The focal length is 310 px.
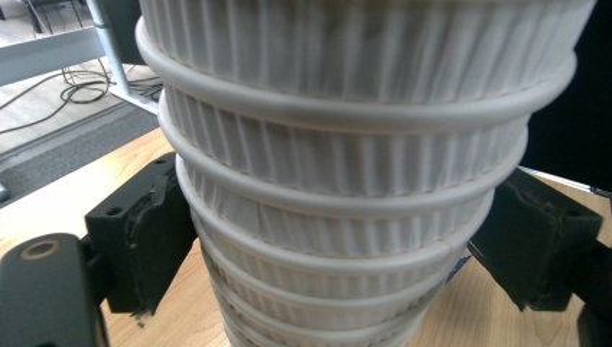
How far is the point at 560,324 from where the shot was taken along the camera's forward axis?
0.26 metres

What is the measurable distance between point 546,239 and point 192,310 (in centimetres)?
25.7

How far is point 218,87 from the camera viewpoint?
0.04m

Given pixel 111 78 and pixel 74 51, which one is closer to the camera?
pixel 74 51

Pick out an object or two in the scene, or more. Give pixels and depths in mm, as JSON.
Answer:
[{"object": "ribbed rims", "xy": [347, 217], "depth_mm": 44}]

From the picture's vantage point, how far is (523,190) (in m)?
0.07

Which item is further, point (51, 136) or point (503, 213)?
point (51, 136)

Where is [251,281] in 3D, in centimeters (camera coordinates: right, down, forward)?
(-1.1, 2.1, 6.1)

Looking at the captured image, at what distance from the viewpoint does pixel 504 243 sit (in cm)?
7.5

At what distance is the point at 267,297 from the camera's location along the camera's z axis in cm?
6.2

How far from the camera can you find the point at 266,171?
1.73 inches

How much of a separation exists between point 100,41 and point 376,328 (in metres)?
1.94

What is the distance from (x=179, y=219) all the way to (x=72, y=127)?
188.2 cm

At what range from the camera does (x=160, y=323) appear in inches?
9.68

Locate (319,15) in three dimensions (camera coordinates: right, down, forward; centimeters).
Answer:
(0.1, -1.7, 3.3)

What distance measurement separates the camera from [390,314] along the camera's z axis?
67 millimetres

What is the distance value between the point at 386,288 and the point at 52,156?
69.23 inches

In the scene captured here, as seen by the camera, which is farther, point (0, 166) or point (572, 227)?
point (0, 166)
